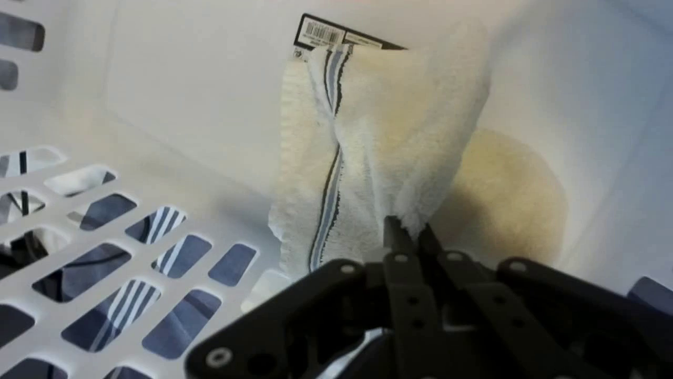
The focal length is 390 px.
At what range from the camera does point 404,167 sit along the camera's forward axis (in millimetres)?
172

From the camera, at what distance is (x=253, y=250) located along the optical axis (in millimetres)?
293

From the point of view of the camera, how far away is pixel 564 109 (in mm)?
272

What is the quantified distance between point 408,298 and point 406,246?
4.0 cm

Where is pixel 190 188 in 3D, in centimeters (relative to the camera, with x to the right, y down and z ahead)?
(-11.8, -0.3, 30.5)

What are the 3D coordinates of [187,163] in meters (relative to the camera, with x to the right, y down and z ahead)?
(-0.122, -0.023, 0.310)

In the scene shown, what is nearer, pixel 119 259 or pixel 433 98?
pixel 433 98

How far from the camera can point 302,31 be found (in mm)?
280

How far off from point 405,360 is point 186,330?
300 millimetres

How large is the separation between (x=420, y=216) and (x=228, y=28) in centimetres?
21.5

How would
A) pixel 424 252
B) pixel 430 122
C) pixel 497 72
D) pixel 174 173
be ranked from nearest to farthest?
pixel 424 252
pixel 430 122
pixel 497 72
pixel 174 173

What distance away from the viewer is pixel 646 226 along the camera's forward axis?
0.898ft

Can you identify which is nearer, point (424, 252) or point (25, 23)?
point (424, 252)

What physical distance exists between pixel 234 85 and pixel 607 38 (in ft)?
0.867

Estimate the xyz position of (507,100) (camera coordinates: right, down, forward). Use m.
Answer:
(0.119, -0.065, 0.274)

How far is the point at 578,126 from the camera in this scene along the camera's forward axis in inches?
10.77

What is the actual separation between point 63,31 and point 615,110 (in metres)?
0.412

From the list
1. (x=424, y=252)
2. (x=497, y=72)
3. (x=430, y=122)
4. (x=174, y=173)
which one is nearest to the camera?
(x=424, y=252)

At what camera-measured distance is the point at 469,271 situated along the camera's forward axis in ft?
0.392

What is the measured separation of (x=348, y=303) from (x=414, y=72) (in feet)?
0.396

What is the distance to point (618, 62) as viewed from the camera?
0.263 metres

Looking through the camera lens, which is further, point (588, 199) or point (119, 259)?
point (119, 259)

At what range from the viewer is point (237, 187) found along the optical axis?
30.9 centimetres
